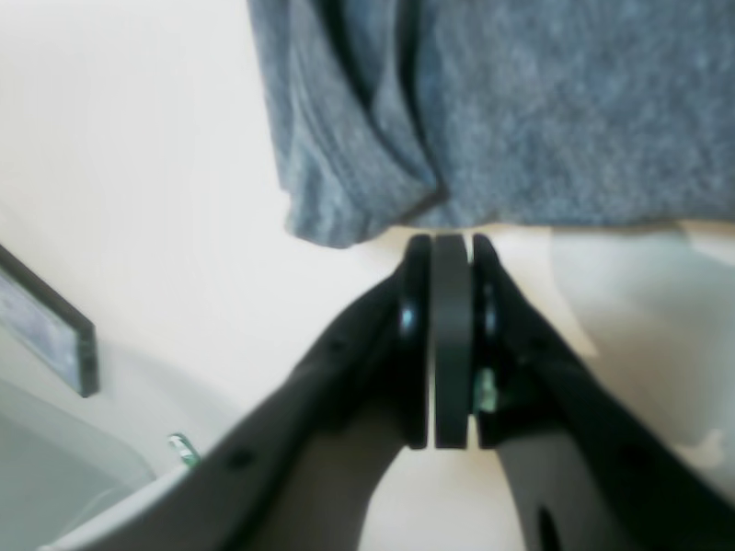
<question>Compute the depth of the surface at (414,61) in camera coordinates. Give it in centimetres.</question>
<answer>13 centimetres.</answer>
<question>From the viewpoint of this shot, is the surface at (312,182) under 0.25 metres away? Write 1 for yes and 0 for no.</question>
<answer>1</answer>
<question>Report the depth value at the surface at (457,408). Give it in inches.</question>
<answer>The depth is 4 inches.</answer>
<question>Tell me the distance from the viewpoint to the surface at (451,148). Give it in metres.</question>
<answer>The surface at (451,148) sits about 0.14 metres away.</answer>
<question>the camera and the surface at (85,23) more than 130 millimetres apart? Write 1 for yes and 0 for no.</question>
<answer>1</answer>
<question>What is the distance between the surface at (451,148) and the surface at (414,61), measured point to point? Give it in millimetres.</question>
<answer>Around 24 millimetres, point to point.</answer>
